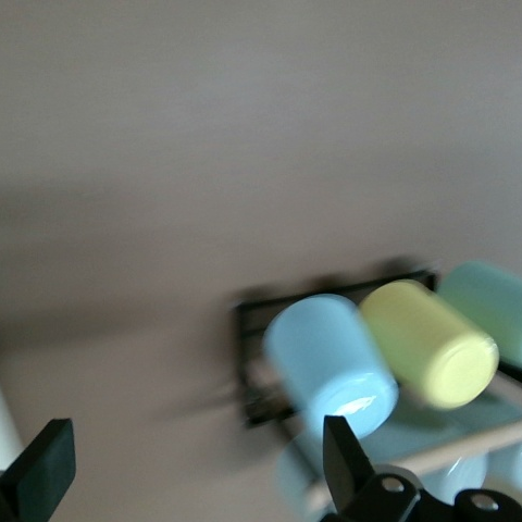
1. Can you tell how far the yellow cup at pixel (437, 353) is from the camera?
~0.285 meters
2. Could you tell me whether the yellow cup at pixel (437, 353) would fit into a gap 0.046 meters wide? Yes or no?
No
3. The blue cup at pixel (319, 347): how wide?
~0.071 meters
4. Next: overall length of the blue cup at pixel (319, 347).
~0.104 meters
